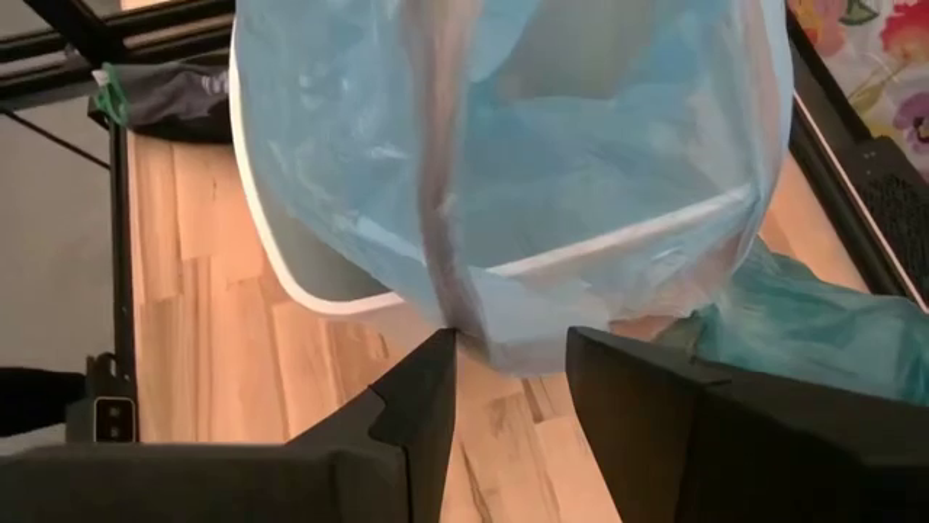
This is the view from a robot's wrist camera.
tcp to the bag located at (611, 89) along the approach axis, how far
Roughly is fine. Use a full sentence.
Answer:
Only counting the approach direction, the bag located at (611, 89) is forward of the fingertip plane by 15 centimetres.
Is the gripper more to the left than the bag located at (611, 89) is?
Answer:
Yes.
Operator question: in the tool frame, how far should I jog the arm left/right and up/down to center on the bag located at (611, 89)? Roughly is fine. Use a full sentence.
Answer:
The in-plane displacement from the gripper axis to the bag located at (611, 89) amounts to 6 centimetres right and 6 centimetres up.
